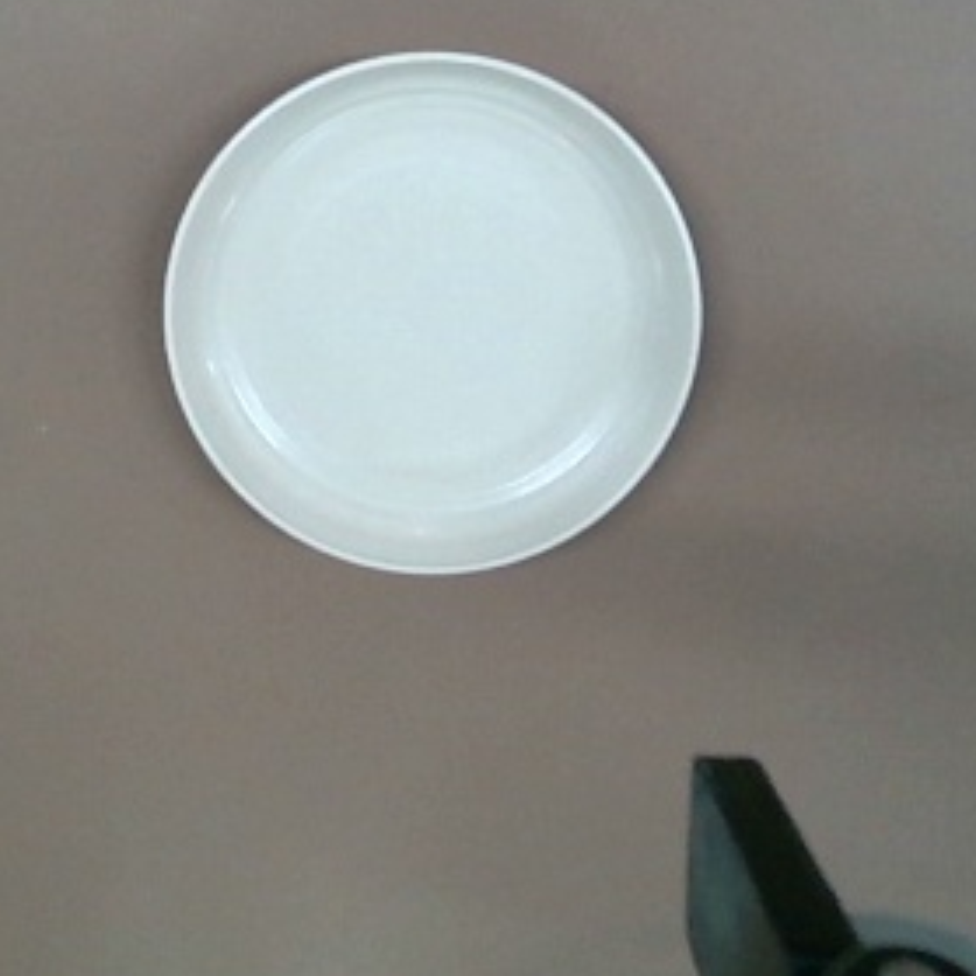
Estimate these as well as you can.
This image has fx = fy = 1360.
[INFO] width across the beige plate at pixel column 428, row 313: 20.0 centimeters
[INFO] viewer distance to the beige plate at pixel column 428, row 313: 52.2 centimeters
